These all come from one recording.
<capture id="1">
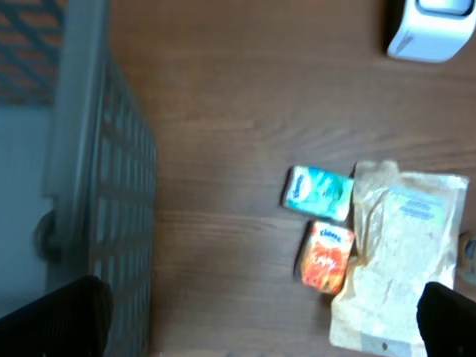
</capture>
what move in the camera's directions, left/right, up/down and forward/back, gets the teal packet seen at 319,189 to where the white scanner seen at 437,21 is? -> 139 millimetres to the right, 198 millimetres up, 5 millimetres back
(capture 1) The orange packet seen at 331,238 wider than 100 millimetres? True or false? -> false
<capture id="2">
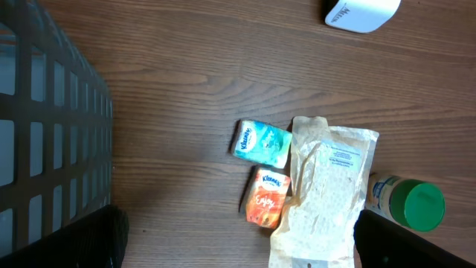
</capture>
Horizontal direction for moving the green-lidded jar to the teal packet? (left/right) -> left
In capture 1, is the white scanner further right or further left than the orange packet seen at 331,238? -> right
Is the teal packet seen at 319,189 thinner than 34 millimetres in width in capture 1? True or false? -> false
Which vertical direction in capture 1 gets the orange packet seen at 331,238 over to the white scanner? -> up
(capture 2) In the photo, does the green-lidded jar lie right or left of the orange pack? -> right
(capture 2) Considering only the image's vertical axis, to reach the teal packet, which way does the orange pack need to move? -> up
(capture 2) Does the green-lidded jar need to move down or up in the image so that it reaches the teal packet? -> up
